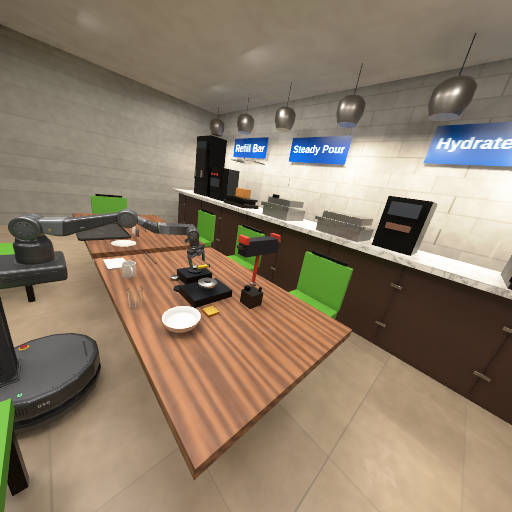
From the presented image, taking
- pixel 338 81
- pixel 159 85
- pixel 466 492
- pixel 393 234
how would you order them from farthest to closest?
pixel 159 85 → pixel 338 81 → pixel 393 234 → pixel 466 492

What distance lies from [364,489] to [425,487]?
0.387 meters

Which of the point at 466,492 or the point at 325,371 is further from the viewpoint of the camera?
the point at 325,371

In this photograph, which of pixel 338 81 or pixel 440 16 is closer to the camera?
pixel 440 16

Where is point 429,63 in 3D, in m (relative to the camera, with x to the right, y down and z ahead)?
(2.138, -2.372, 2.553)

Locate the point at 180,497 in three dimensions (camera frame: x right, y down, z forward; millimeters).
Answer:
(-369, 1181, 1013)

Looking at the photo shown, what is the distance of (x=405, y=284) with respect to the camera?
2.079 m

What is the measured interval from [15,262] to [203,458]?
1281 millimetres

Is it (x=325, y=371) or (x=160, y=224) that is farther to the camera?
(x=325, y=371)

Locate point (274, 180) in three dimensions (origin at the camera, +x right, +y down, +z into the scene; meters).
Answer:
(0.429, -1.751, 4.806)

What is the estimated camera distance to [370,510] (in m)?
1.076

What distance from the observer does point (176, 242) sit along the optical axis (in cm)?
223.6

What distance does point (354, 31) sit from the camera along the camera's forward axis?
226.2 centimetres

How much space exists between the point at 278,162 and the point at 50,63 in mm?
4516

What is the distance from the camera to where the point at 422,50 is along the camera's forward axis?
2367 mm

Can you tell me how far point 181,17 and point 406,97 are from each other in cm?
312.1

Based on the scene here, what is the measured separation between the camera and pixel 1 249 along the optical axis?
203.3cm

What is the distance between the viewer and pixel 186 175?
603.6cm

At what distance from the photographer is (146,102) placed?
15.883ft

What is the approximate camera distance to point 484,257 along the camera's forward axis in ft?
8.441

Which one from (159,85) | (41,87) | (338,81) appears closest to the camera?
(338,81)

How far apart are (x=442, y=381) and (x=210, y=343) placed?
92.28 inches

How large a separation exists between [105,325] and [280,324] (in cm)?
179.9
